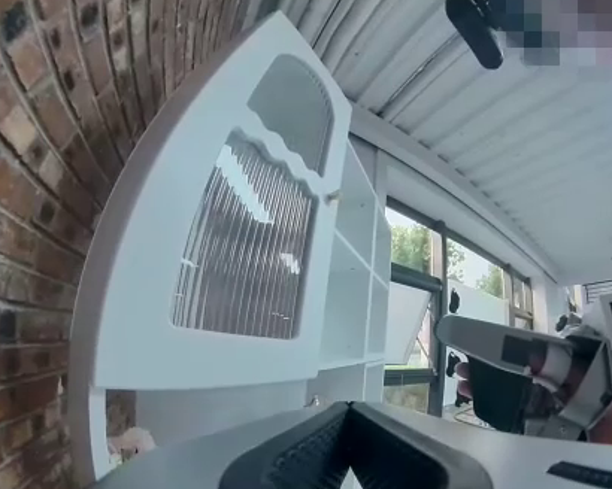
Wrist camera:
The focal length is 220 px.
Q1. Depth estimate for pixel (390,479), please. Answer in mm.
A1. 51

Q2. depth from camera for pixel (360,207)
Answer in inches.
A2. 36

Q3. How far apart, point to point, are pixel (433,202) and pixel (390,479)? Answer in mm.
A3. 2264

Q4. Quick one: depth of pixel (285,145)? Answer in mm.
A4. 375

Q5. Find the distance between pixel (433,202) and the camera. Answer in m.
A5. 1.93

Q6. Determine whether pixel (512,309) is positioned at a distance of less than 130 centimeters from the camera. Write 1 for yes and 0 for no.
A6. 0

